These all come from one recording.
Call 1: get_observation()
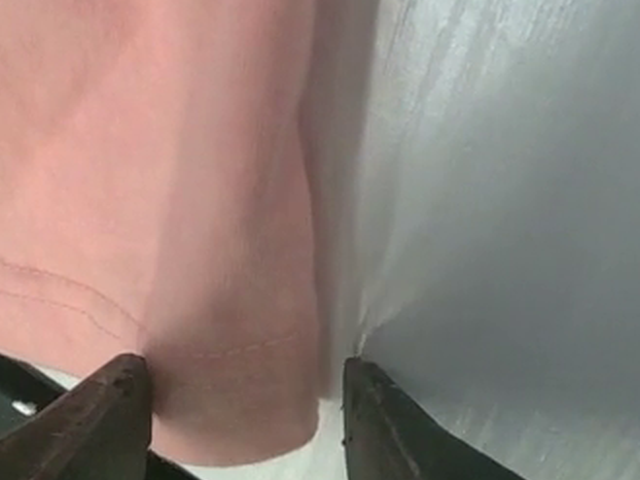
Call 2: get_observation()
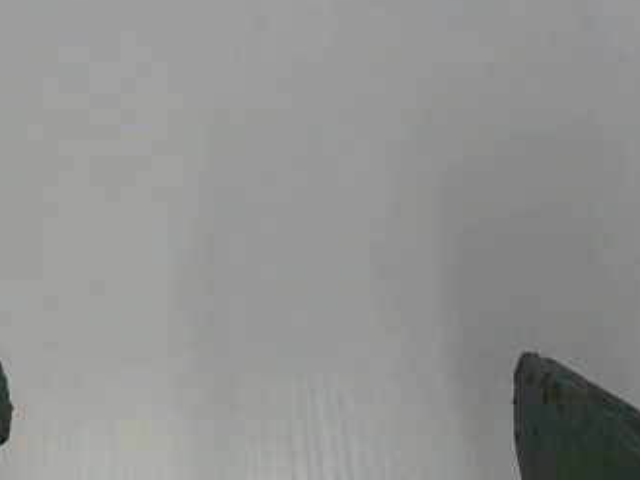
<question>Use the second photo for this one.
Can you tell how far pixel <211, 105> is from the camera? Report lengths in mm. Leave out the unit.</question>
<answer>311</answer>
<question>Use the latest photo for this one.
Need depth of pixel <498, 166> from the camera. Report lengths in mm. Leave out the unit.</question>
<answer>271</answer>
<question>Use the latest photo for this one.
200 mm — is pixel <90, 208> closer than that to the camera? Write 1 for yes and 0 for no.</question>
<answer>0</answer>
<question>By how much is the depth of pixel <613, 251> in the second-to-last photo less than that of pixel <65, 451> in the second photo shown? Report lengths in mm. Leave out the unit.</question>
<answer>189</answer>
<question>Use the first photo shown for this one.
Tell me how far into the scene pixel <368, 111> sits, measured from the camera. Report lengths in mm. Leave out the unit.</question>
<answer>126</answer>
